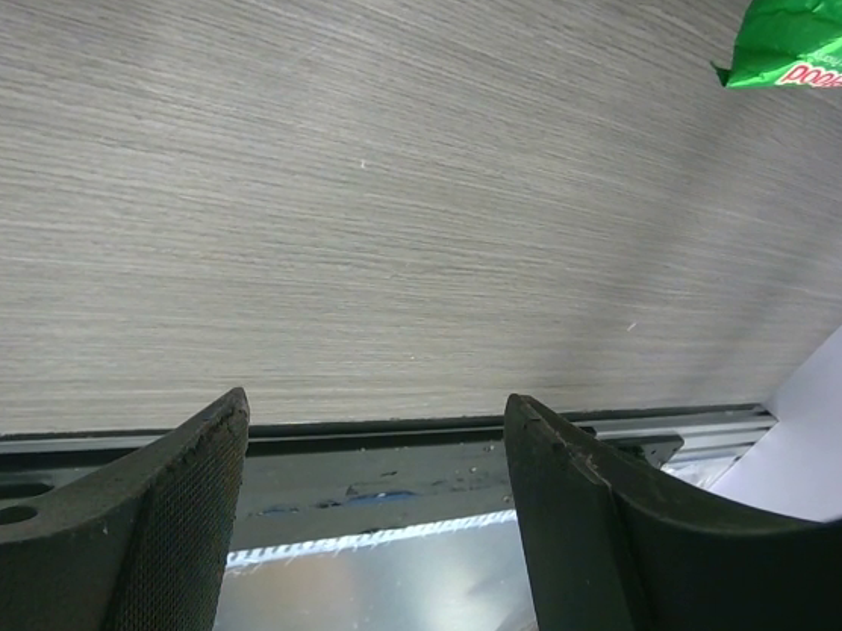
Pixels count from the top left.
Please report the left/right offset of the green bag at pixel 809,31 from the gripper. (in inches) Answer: 5.9in to the right
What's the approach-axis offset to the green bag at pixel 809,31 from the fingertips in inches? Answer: Around 5.1in
